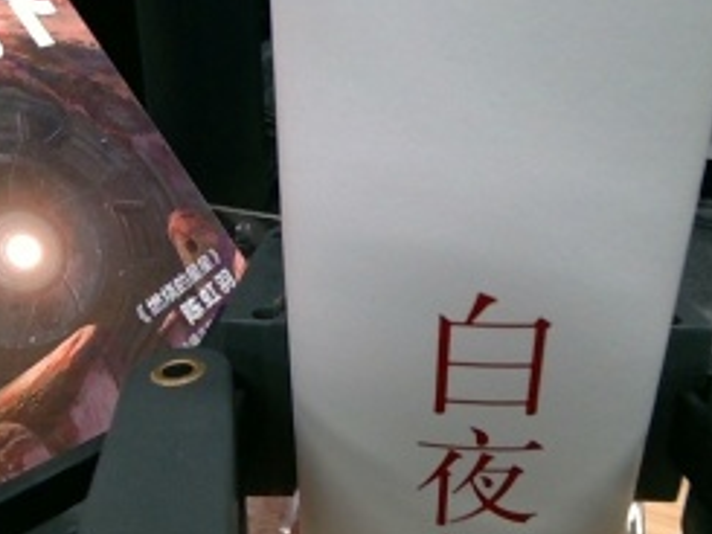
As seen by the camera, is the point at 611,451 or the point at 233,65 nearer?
the point at 611,451

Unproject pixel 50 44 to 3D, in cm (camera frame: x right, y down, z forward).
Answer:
(-9.3, -6.8, 19.6)

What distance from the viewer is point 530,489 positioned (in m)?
0.07

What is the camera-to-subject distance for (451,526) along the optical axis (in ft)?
0.24

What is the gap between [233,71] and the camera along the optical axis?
4.431 feet

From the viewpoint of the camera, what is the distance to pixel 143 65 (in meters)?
1.24

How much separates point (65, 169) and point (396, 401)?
15.5 cm

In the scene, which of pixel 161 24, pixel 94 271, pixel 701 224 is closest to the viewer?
pixel 94 271

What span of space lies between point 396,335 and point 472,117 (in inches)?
0.91

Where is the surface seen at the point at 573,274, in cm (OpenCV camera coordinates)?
(2.1, 0.1, 5.9)

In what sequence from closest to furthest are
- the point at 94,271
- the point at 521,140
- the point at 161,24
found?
1. the point at 521,140
2. the point at 94,271
3. the point at 161,24

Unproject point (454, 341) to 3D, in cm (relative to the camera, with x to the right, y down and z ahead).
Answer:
(1.0, 0.7, 6.3)

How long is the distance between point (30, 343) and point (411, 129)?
0.15 meters

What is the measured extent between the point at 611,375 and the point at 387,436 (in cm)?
2.5

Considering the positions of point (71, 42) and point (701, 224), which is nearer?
point (71, 42)

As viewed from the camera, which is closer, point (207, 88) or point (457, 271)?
point (457, 271)

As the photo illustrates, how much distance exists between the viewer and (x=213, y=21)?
1294 millimetres

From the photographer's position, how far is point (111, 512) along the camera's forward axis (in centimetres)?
5.4

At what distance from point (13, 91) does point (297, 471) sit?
153mm

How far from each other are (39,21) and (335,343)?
0.18m

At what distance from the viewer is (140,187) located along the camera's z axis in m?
0.21

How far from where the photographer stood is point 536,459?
0.227 feet

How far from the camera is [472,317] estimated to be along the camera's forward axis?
0.204 ft
